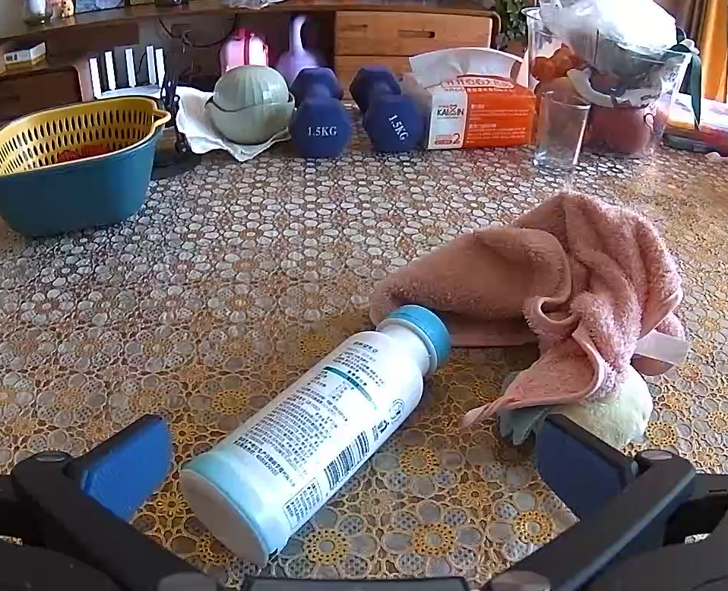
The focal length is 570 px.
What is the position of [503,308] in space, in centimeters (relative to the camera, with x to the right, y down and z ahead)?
(8.4, 0.8, 33.5)

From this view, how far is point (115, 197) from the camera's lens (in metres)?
0.43

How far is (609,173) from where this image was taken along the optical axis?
0.59m

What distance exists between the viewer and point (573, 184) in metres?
0.56

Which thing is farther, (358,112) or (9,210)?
(358,112)

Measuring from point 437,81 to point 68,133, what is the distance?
40.0 cm

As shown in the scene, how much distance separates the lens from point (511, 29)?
5.620ft

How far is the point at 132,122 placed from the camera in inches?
20.83

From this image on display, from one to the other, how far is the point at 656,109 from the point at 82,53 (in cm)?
182.0

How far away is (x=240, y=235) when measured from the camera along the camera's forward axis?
0.46 meters

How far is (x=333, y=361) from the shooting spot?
0.27m

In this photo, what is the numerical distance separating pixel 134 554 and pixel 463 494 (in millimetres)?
225

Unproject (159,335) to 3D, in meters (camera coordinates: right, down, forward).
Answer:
(-0.134, 0.026, 0.355)

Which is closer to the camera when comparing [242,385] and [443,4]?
[242,385]

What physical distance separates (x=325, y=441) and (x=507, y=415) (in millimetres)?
105

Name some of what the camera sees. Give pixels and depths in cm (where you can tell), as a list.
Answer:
- lace-patterned tablecloth (209, 264)
- crumpled pink towel (557, 279): 30.6 cm

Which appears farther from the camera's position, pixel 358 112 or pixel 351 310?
pixel 358 112

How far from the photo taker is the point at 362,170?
0.57m
